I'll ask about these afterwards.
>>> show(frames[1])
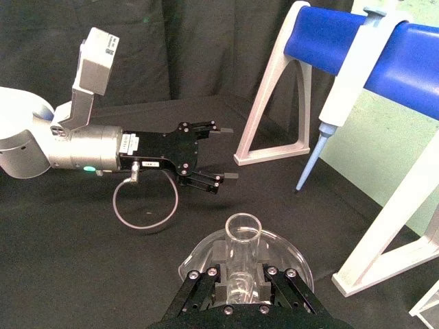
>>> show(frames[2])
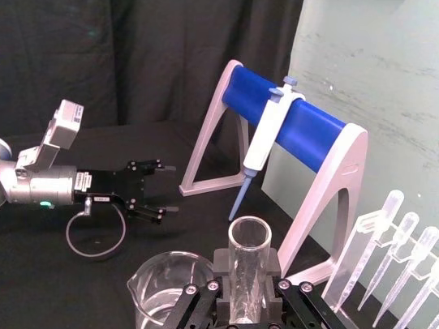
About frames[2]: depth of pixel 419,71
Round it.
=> 0.65 meters.
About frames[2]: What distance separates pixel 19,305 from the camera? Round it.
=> 0.41 meters.
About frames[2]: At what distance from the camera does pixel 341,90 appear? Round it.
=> 0.82 meters.
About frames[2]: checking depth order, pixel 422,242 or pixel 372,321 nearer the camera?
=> Pixel 422,242.
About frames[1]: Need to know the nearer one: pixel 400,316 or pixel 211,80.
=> Pixel 400,316.
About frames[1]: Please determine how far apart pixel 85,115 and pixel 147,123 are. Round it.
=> 0.38 meters.
